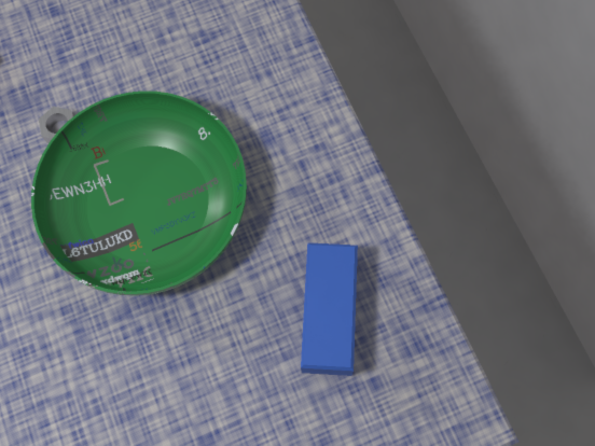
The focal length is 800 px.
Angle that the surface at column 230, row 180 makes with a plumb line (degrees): 53°
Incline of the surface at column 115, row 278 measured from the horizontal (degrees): 35°
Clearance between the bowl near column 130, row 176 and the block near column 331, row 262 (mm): 36mm
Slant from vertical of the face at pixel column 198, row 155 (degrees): 66°
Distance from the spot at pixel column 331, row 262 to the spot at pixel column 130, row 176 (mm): 124mm
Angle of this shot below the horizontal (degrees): 73°
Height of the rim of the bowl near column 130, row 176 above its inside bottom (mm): 23mm
